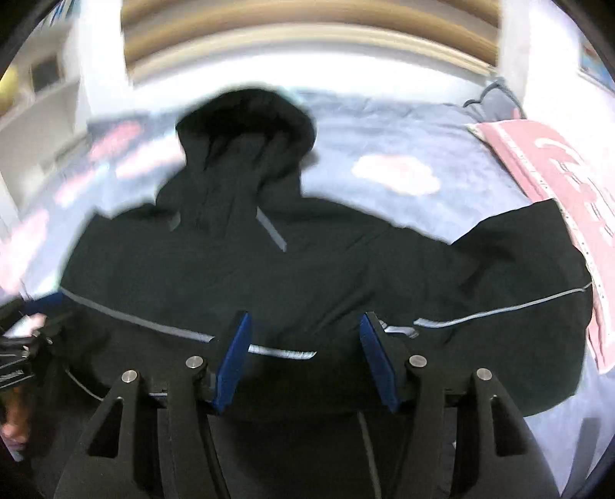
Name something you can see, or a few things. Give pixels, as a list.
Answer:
- pink cushion (557, 180)

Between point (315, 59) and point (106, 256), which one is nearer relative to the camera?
point (106, 256)

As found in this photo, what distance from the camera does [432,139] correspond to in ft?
1.591

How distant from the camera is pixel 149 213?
0.952 ft

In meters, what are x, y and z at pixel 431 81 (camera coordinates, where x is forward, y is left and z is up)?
(0.525, -0.408, 0.567)

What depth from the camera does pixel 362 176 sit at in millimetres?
393

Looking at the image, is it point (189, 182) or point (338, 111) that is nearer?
point (189, 182)

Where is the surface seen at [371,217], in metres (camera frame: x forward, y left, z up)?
(0.289, -0.084, 0.049)

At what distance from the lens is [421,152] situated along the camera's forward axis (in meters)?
0.450

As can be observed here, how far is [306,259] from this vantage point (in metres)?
0.249

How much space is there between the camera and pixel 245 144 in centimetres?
38.3

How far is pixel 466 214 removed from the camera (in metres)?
0.331

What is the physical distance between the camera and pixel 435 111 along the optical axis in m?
0.557

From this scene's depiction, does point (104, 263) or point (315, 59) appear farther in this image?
point (315, 59)

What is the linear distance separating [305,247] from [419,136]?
0.471 metres

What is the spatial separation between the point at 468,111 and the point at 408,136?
0.349m

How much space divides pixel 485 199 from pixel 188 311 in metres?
0.518

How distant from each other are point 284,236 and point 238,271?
0.070 m
